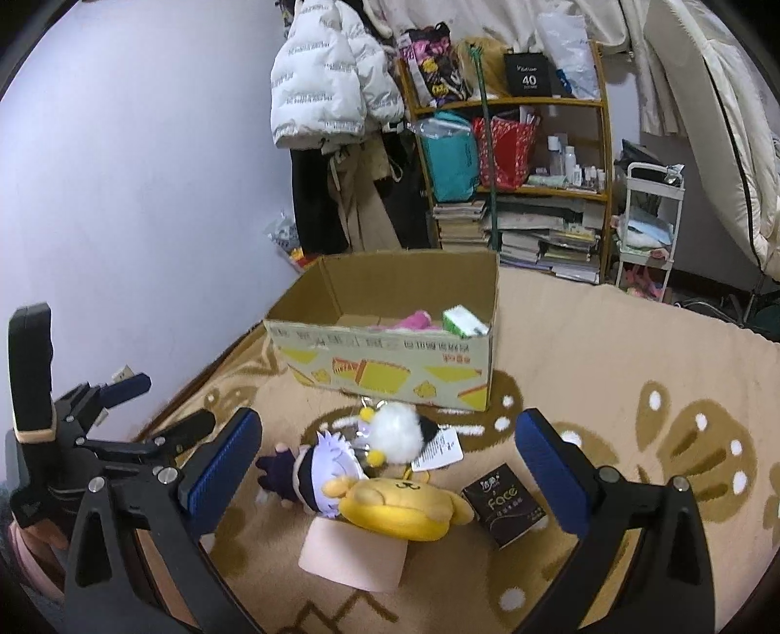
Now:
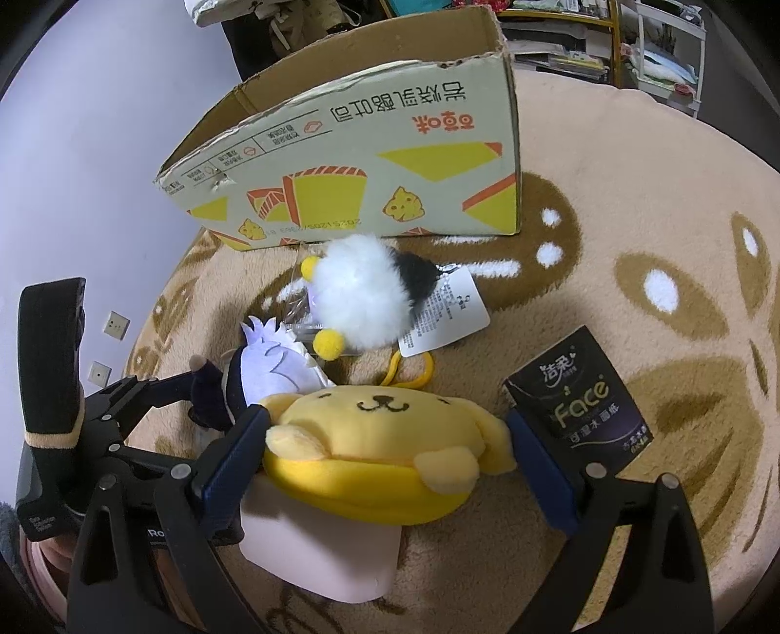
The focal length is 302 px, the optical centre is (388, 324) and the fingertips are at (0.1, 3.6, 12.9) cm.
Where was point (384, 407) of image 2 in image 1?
[409, 487]
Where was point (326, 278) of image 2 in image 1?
[380, 423]
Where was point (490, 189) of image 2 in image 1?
[474, 389]
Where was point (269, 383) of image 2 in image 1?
[330, 467]
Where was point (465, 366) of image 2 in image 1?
[446, 478]
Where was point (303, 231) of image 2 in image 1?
[359, 388]
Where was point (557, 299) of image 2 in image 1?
[502, 448]
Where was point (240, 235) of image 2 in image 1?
[311, 375]
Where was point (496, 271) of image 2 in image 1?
[470, 431]
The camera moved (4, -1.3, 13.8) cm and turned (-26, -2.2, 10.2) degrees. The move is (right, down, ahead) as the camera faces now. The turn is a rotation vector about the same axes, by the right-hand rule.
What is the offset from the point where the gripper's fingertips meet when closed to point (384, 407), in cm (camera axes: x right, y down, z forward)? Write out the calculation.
Same point in image 1: (409, 487)
Lens distortion: too large to triangulate
Estimated depth ≈ 10.2 cm
Right of the camera = (x - centre x) * depth / focal length = (384 - 388) * 10.2 / 302 = -0.1 cm
Down from the camera = (y - centre y) * depth / focal length = (407 - 324) * 10.2 / 302 = 2.8 cm
Offset = (right, down, depth) - fingertips = (-0.1, 2.8, 10.2) - (0.1, 3.6, 12.9) = (-0.2, -0.8, -2.7) cm
If I closed now, would that point be between the fingertips? maybe
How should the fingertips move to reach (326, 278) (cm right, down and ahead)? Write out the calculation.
Same point in image 1: (380, 423)
Lens distortion: small
Corrected for the turn = (380, 423) rotated by (26, 2.2, -10.2) degrees = (397, 282)
Parallax in x = 397 - 326 = 71 px
Pixels from centre = 397 - 388 = 9 px
Depth = (focal length * move right - pixels from centre * move ahead) / parallax = (302 * 4 - 9 * 13.8) / 71 = (1208 - 124.2) / 71 = 1083.8 / 71 = 15.3 cm
Right of the camera = (x - centre x) * depth / focal length = (326 - 388) * 15.3 / 302 = -3.1 cm
Down from the camera = (y - centre y) * depth / focal length = (278 - 324) * 15.3 / 302 = -2.3 cm
Offset = (right, down, depth) - fingertips = (-3.1, -2.3, 15.3) - (0.1, 3.6, 12.9) = (-3.2, -5.9, 2.4) cm
If I closed now, would that point be between the fingertips? no
